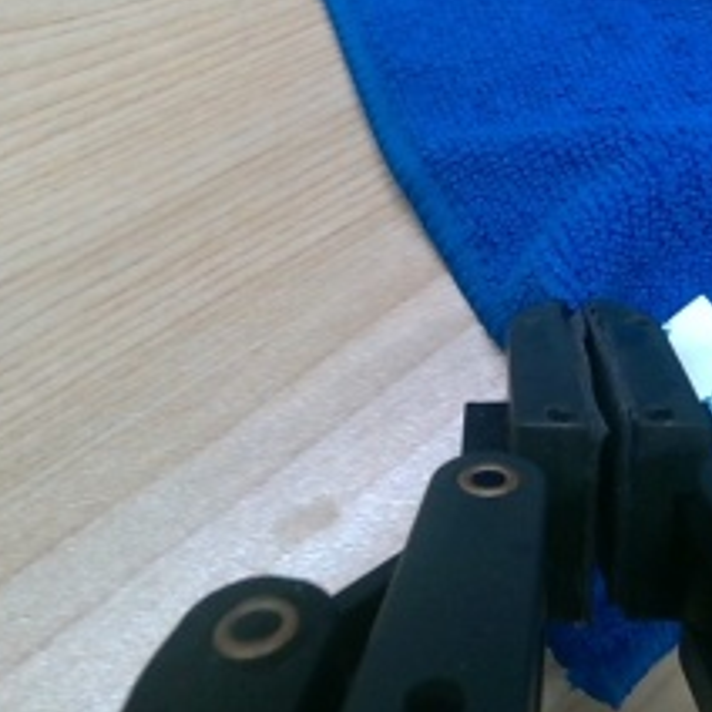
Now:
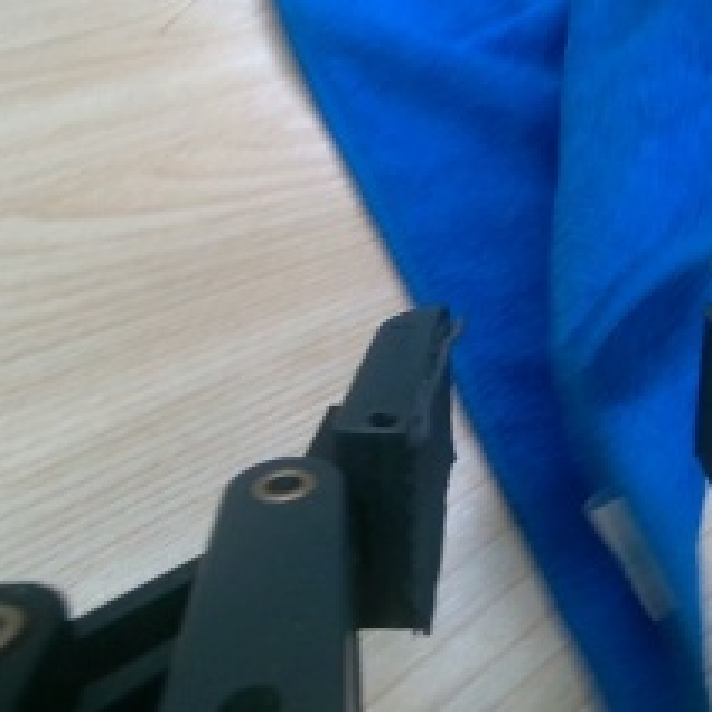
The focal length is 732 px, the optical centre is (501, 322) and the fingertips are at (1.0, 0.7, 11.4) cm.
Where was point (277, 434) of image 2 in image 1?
[335, 203]
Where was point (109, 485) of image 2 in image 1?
[158, 266]
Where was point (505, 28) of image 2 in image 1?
out of view
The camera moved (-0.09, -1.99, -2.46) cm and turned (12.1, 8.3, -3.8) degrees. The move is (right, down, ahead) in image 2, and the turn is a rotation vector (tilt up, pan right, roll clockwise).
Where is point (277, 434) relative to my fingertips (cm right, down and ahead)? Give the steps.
In image 1: (335, 203)
Lens distortion: small
Corrected for the turn = (335, 203) rotated by (-12.1, -8.3, 3.8) degrees = (225, 342)
Disparity in y = 342 - 434 = -92 px
Pixels from centre = 342 - 322 = 20 px
Depth = (focal length * move down - pixels from centre * move ahead) / disparity = (732 * (-1.99) - 20 * (-2.46)) / (-92) = (-1456.68 - (-49.2)) / (-92) = -1407.48 / (-92) = 15.3 cm
Right of the camera = (x - centre x) * depth / focal length = (277 - 501) * 15.3 / 732 = -4.7 cm
Down from the camera = (y - centre y) * depth / focal length = (434 - 322) * 15.3 / 732 = 2.3 cm
From the fingertips = (right, down, depth) - fingertips = (-4.7, 2.3, 15.3) - (1.0, 0.7, 11.4) = (-5.7, 1.6, 3.9) cm
Would closing now pinch that exact spot? no
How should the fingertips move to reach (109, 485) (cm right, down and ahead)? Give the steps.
In image 1: (158, 266)
Lens distortion: small
Corrected for the turn = (158, 266) rotated by (-12.1, -8.3, 3.8) degrees = (16, 395)
Disparity in x = 16 - 109 = -93 px
Pixels from centre = 16 - 501 = -485 px
Depth = (focal length * move right - pixels from centre * move ahead) / disparity = (732 * (-0.09) - (-485) * (-2.46)) / (-93) = (-65.88 - 1193.1) / (-93) = -1258.98 / (-93) = 13.5 cm
Right of the camera = (x - centre x) * depth / focal length = (109 - 501) * 13.5 / 732 = -7.2 cm
Down from the camera = (y - centre y) * depth / focal length = (485 - 322) * 13.5 / 732 = 3.0 cm
From the fingertips = (right, down, depth) - fingertips = (-7.2, 3.0, 13.5) - (1.0, 0.7, 11.4) = (-8.2, 2.3, 2.1) cm
Would closing now pinch that exact spot? no
